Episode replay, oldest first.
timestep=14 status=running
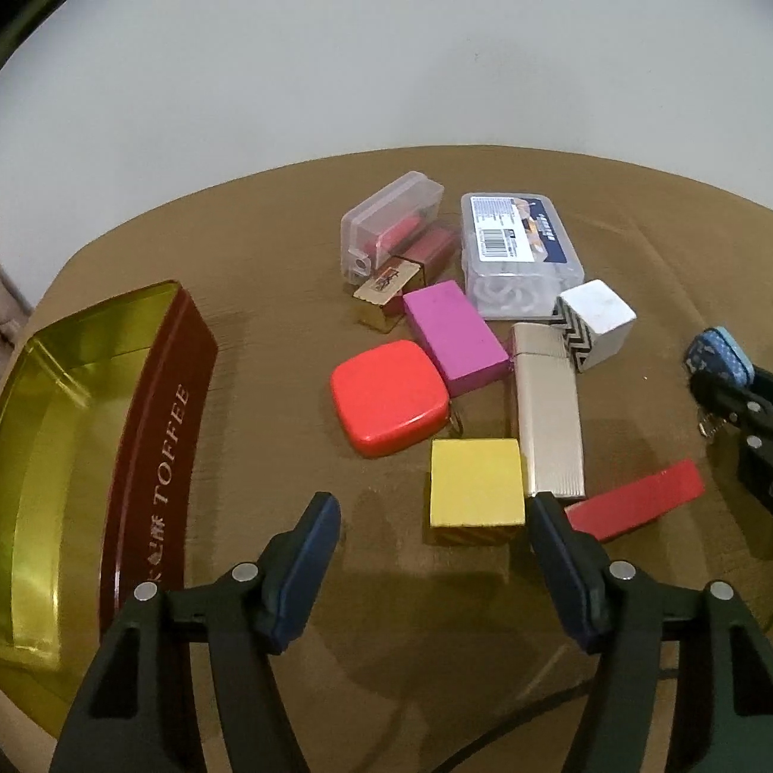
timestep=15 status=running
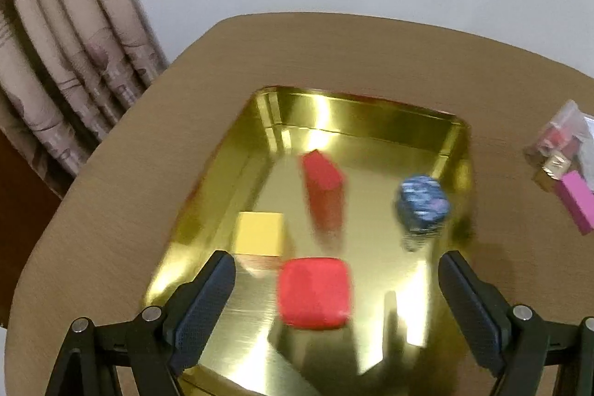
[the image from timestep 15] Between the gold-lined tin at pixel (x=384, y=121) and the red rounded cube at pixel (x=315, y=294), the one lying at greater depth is the gold-lined tin.
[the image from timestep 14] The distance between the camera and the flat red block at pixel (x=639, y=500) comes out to 4.8 inches.
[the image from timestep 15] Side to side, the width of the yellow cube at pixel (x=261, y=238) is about 1.3 inches.
